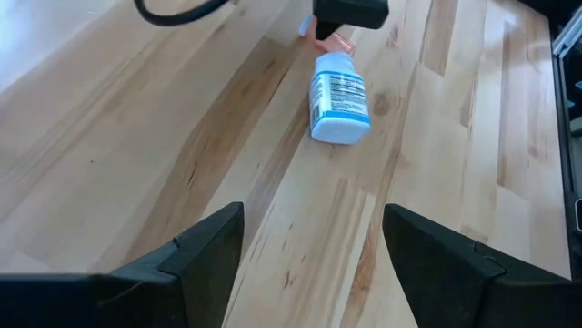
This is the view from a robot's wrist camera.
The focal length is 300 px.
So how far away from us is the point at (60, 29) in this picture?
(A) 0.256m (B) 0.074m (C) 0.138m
A
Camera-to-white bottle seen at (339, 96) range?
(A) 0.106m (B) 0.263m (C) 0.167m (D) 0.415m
B
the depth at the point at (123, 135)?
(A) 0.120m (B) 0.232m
B
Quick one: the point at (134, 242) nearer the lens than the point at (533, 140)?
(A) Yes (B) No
A
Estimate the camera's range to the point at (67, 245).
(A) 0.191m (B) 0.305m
A
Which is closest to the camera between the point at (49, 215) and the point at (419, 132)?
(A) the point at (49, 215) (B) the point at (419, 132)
A
